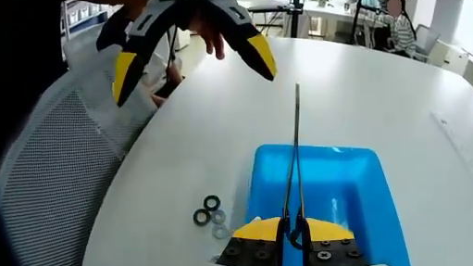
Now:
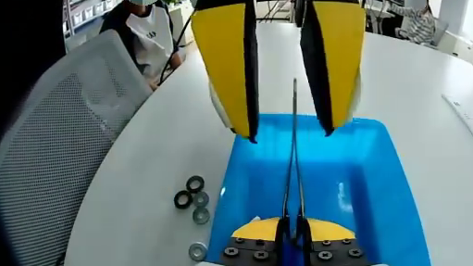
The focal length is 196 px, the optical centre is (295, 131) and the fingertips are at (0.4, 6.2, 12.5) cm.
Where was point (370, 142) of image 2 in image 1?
[362, 166]
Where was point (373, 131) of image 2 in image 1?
[364, 158]
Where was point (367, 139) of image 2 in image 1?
[359, 164]
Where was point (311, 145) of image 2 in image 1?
[310, 168]
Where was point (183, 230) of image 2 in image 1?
[202, 245]
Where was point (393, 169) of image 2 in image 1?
[382, 191]
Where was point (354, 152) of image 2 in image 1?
[349, 174]
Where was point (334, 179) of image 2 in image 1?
[331, 196]
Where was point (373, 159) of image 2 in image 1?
[364, 180]
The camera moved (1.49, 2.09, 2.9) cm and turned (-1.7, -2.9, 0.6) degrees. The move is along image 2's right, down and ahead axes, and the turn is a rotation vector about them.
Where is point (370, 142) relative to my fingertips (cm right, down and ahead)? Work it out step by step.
Same point in image 1: (362, 166)
Lens distortion: too large to triangulate
Depth by eye ≈ 16.7 cm
Right of the camera ≈ 6.8 cm
Down from the camera ≈ 1.0 cm
Offset = (right, down, depth) - fingertips = (6.8, 1.0, 16.7) - (0.4, 6.2, 12.5) = (6.4, -5.2, 4.2) cm
Would closing now pinch that exact spot? no
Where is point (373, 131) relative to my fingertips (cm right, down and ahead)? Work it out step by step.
Same point in image 1: (364, 158)
Lens distortion: too large to triangulate
Depth by eye ≈ 16.2 cm
Right of the camera ≈ 6.9 cm
Down from the camera ≈ 0.0 cm
Offset = (right, down, depth) - fingertips = (6.9, 0.0, 16.2) - (0.4, 6.2, 12.5) = (6.5, -6.2, 3.7) cm
Would closing now pinch that exact spot? no
